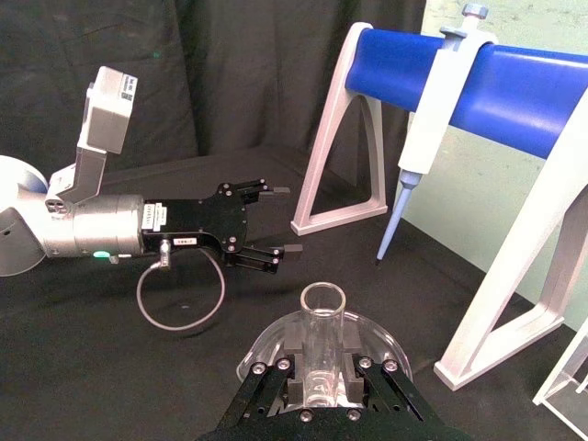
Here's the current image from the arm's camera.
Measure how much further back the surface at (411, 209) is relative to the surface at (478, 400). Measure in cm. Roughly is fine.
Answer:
64
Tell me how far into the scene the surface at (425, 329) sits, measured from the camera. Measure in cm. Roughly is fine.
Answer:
39
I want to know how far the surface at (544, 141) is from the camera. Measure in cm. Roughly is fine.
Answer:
26
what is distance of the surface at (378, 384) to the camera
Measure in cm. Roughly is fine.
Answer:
13
